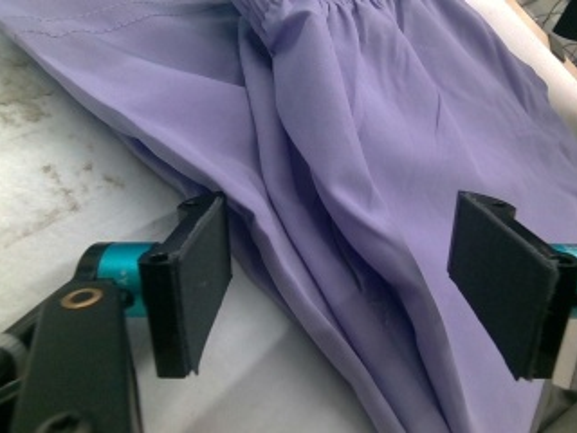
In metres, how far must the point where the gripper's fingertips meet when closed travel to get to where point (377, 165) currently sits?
0.02

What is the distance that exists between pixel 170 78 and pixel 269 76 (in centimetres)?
3.4

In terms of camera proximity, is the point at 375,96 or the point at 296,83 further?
the point at 375,96

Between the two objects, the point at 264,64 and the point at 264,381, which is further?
the point at 264,64

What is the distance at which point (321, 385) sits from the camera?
0.11 meters

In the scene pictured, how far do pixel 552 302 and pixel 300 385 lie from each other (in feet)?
0.21

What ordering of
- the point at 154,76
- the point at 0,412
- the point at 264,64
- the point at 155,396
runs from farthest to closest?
the point at 264,64
the point at 154,76
the point at 155,396
the point at 0,412

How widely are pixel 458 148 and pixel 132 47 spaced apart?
0.12m

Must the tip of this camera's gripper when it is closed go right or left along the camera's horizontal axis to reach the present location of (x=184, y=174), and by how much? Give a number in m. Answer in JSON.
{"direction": "left", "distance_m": 0.039}

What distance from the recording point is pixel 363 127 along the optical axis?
0.13 metres

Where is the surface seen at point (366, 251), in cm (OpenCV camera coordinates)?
(1.8, 0.8, 8.8)

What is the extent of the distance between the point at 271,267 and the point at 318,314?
1.8cm

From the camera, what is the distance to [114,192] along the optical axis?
0.10m

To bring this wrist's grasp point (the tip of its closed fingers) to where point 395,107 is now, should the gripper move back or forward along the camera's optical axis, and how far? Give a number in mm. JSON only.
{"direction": "forward", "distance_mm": 33}

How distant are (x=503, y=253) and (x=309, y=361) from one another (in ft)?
0.19

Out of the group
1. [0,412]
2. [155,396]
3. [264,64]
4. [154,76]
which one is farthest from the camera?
[264,64]

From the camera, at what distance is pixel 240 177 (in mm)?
98

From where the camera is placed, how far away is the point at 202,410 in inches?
3.57

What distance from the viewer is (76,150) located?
0.10 metres

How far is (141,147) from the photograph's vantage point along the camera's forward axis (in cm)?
11.1

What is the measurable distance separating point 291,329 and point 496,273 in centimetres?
5.6

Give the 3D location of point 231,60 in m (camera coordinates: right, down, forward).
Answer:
(-0.020, -0.055, 0.140)

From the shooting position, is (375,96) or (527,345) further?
(375,96)

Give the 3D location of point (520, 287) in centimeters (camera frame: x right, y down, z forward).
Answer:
(4.5, 1.4, 7.3)

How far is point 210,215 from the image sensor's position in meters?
0.08

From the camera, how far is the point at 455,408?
9.0cm

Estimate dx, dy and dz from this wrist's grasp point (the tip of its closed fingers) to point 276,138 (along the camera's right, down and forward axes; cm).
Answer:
(-1.8, -2.5, 0.2)
